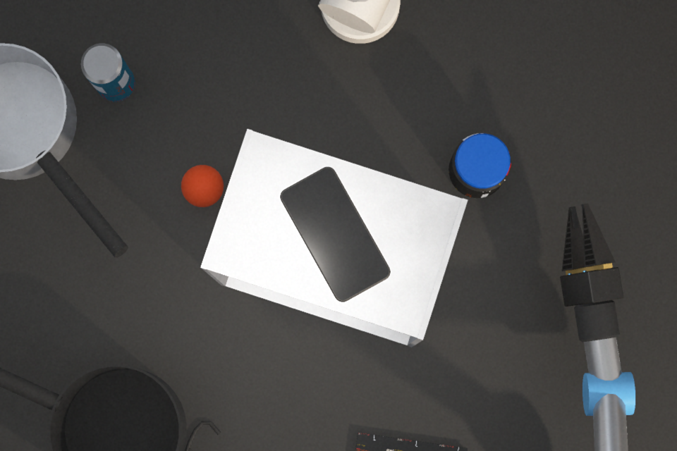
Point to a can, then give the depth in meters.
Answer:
[108,72], 2.012 meters

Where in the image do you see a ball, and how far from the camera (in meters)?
(202,186), 2.075 meters

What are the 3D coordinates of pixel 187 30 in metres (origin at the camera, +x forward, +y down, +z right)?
(2.154, -0.267, -0.206)

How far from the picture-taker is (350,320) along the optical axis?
2106mm

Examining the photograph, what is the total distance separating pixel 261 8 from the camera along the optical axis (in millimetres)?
2157

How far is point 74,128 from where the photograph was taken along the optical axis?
212.7 cm

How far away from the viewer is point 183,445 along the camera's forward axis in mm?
2066

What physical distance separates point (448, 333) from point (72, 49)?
642 mm

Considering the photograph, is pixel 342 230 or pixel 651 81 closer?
pixel 342 230

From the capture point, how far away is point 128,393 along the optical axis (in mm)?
2099

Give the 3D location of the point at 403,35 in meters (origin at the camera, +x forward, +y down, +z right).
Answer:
(2.153, -0.260, 0.088)

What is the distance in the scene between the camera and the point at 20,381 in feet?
6.572

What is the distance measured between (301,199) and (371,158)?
338 millimetres

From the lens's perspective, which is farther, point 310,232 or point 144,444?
point 144,444

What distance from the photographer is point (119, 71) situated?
2016 millimetres

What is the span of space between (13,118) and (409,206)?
0.625 meters

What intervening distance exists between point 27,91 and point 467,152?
0.607m

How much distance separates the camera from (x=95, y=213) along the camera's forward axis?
6.610 ft
